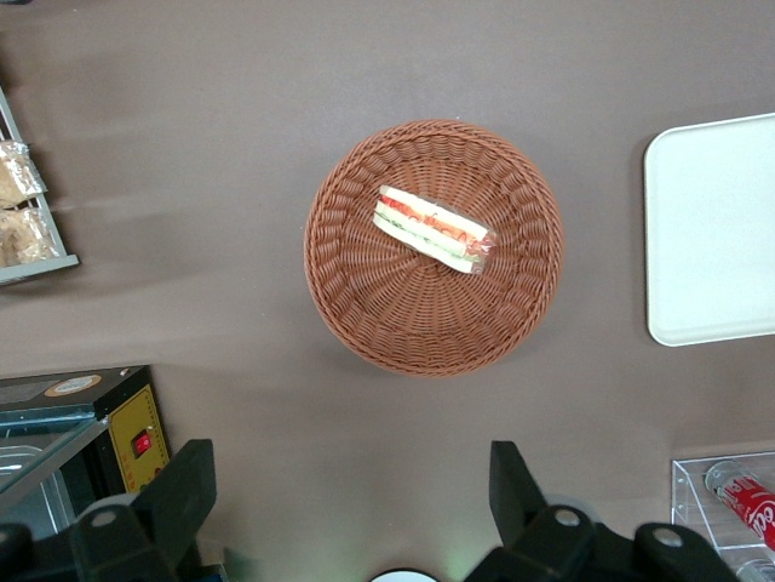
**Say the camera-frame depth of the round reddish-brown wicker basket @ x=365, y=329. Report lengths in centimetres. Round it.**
Estimated at 58 centimetres.

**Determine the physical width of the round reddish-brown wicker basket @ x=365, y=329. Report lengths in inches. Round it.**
About 11 inches.

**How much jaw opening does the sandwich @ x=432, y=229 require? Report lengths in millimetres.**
I'd say 50 millimetres.

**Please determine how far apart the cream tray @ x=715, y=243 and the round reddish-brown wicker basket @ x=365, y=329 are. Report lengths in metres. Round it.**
Estimated: 0.44 metres.

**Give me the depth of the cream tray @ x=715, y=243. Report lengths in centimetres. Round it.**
Depth: 57 centimetres.

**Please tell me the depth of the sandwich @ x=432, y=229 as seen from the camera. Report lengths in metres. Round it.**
Roughly 0.48 metres from the viewpoint.

